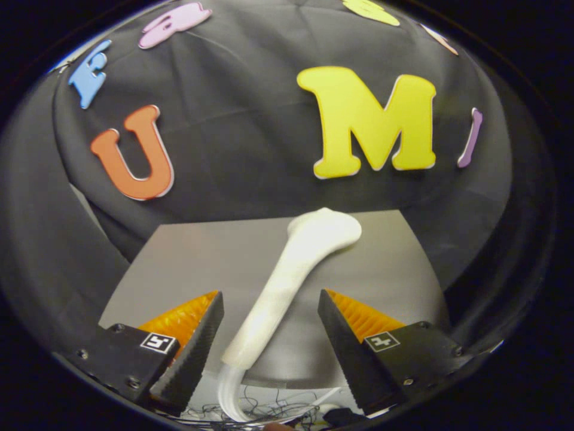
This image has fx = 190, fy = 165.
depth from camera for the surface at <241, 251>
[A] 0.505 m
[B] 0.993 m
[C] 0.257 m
[C] 0.257 m
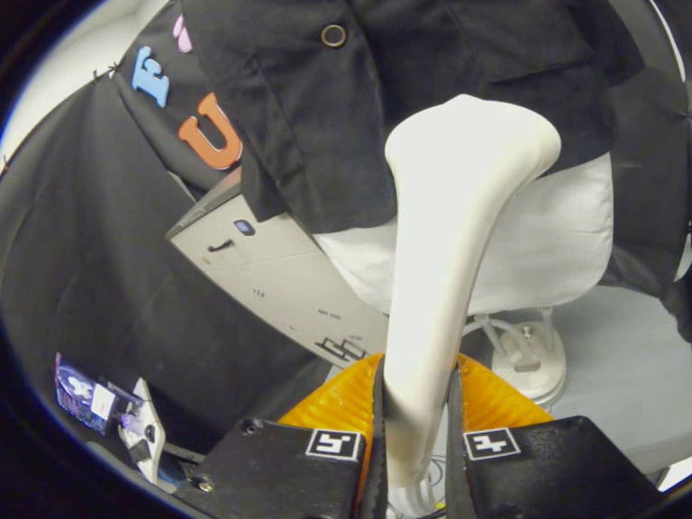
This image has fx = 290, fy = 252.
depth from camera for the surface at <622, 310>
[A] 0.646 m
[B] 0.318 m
[A] 0.646 m
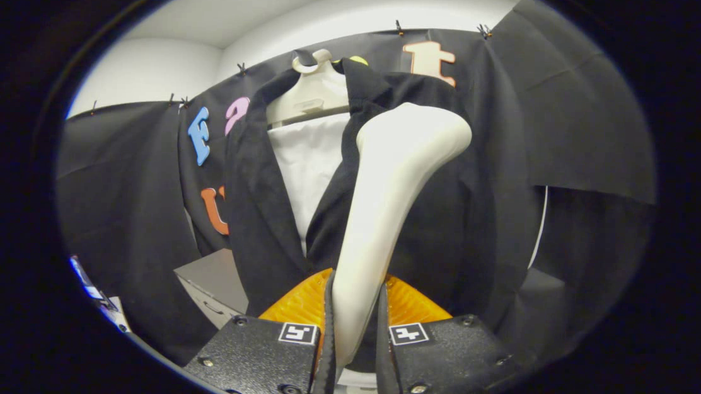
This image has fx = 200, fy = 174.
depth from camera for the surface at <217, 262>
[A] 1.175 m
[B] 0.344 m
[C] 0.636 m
[C] 0.636 m
